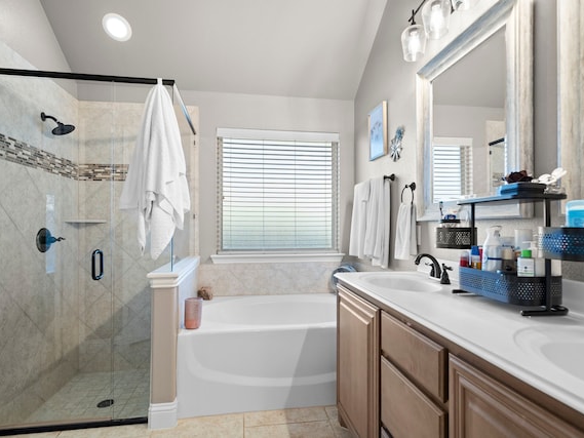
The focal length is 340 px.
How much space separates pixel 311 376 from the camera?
2.11 m

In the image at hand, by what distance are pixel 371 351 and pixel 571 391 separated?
33.4 inches

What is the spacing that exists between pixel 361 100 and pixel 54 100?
2342 millimetres

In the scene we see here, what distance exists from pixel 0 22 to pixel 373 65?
248 centimetres

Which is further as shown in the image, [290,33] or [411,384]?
[290,33]

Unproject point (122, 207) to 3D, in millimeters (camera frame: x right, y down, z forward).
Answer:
(-949, -64, 1881)

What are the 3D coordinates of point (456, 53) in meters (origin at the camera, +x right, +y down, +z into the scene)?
(0.83, -0.83, 1.68)

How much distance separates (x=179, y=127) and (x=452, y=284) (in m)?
1.88

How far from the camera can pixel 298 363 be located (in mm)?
2098

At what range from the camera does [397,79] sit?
7.54ft

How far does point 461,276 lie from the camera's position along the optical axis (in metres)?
1.26

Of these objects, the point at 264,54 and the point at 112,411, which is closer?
the point at 112,411

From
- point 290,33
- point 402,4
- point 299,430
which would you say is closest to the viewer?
point 299,430

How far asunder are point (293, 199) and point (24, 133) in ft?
6.57

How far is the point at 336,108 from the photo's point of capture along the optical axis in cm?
317

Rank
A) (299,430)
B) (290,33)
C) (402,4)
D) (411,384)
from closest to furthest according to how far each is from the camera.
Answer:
(411,384)
(299,430)
(402,4)
(290,33)

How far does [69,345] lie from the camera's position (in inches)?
88.8

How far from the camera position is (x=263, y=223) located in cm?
308

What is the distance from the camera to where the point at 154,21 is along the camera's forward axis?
8.29ft

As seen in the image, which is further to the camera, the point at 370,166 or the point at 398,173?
the point at 370,166

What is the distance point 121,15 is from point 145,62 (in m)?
0.34

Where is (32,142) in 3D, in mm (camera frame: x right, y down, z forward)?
(-1622, -481, 2098)

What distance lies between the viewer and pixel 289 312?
2949 mm
